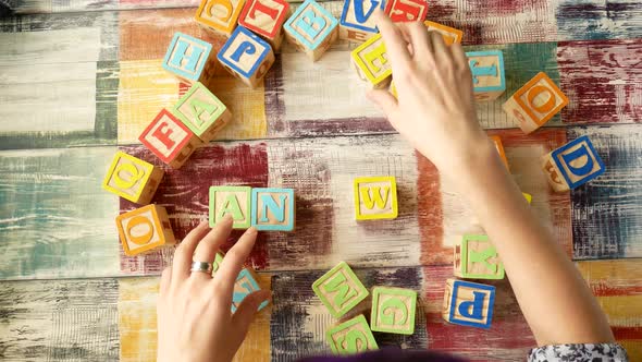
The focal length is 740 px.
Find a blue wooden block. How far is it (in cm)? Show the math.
Pixel: (187, 57)
Edges: (175, 74), (198, 39)
Size in the image = √((198 - 175)² + (74 - 39)²) = 42 px
Actual size ≈ 4.0 cm
Distance from the camera = focal length × actual size / size in the image = 740 × 4.0 / 42 = 70.5 cm
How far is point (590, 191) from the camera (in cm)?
70.2
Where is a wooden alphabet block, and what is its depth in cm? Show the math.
Pixel: (535, 103)
Edges: (513, 119), (557, 87)
Size in the image = √((557 - 513)² + (119 - 87)²) = 54 px
Actual size ≈ 5.1 cm
Distance from the camera = focal length × actual size / size in the image = 740 × 5.1 / 54 = 69.9 cm
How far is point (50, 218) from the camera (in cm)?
71.4
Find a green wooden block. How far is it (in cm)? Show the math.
Pixel: (340, 289)
Edges: (328, 272), (352, 308)
Size in the image = √((352 - 328)² + (308 - 272)²) = 43 px
Actual size ≈ 4.0 cm
Distance from the camera = focal length × actual size / size in the image = 740 × 4.0 / 43 = 68.8 cm
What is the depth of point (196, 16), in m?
0.701
